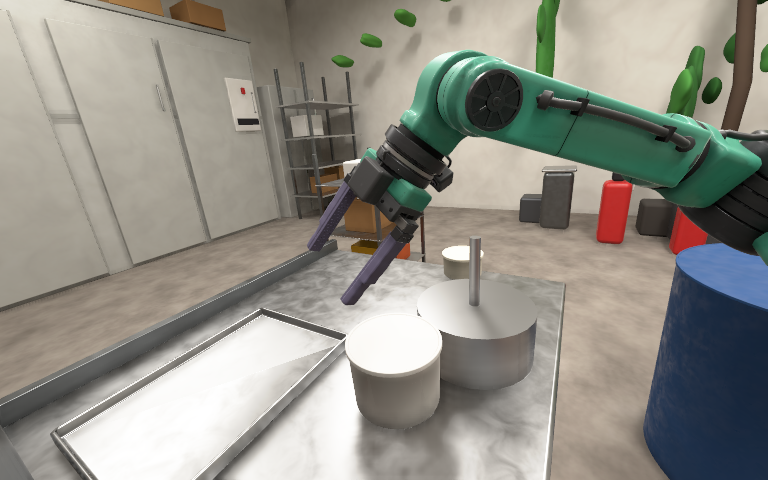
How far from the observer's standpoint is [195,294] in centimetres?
322.2

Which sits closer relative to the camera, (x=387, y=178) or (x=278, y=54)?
(x=387, y=178)

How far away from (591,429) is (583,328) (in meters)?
0.88

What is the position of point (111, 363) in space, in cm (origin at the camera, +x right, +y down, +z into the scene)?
(-67.3, 30.5, 77.0)

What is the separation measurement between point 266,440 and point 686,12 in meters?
5.85

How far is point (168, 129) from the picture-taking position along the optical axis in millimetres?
4271

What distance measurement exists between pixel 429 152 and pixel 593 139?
0.428 ft

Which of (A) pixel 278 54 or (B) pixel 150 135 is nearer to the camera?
(B) pixel 150 135

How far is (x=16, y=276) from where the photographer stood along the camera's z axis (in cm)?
321.0

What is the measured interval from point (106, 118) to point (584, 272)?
5.56 metres

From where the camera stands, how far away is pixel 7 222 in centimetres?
312.4

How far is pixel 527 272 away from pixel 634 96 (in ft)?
10.39

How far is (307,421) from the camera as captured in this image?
1.927 feet

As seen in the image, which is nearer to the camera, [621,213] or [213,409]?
[213,409]

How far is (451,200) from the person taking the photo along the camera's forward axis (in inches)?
234.42

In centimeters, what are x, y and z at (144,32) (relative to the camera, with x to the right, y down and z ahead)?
(-305.9, -265.1, 398.4)

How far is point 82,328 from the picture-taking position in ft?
9.02

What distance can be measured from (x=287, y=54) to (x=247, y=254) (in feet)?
15.59

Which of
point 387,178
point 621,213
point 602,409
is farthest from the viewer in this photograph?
point 621,213

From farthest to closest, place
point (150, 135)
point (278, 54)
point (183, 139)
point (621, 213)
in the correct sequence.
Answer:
point (278, 54) > point (183, 139) > point (150, 135) > point (621, 213)

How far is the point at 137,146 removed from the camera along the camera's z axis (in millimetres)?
3988

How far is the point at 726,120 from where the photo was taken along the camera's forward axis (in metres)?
2.98

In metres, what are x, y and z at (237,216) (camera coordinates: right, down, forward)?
(-2.483, -0.398, 5.286)
